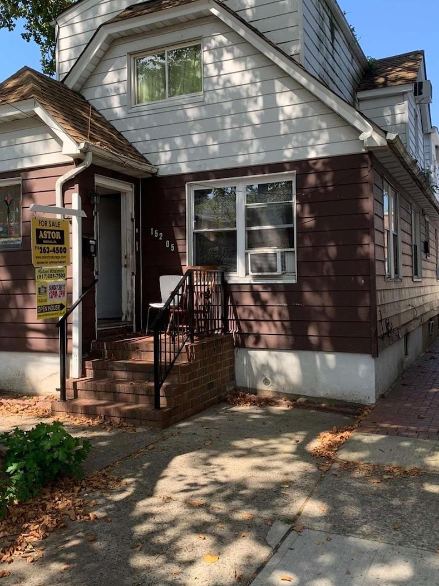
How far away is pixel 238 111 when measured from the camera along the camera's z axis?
8046 millimetres

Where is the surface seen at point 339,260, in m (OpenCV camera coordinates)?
(1.70, -0.47, 7.37)

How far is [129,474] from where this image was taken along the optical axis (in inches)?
188

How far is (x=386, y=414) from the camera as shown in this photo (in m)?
6.82

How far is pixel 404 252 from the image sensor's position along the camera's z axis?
1055cm

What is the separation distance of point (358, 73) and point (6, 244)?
890 centimetres

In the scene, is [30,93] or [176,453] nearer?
[176,453]

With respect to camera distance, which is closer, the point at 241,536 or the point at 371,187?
the point at 241,536

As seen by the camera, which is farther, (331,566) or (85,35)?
(85,35)

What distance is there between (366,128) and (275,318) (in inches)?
118

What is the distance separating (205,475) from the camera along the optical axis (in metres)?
4.73

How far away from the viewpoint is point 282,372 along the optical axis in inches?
306

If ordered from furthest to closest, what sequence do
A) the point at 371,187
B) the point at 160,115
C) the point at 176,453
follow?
the point at 160,115, the point at 371,187, the point at 176,453

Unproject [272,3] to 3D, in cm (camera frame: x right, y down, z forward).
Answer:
(89, -488, 844)

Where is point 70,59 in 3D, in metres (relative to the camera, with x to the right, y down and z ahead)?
(-3.03, -4.74, 10.08)

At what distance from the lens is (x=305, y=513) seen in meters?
4.01

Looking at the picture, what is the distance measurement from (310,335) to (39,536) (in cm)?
481

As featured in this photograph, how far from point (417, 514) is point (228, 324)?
4.54 meters

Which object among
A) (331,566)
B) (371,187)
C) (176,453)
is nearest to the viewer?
(331,566)

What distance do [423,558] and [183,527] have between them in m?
1.59

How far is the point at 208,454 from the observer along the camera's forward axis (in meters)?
5.26

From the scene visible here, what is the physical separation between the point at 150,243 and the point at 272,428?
3921 mm

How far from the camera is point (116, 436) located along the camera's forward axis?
5.84 m
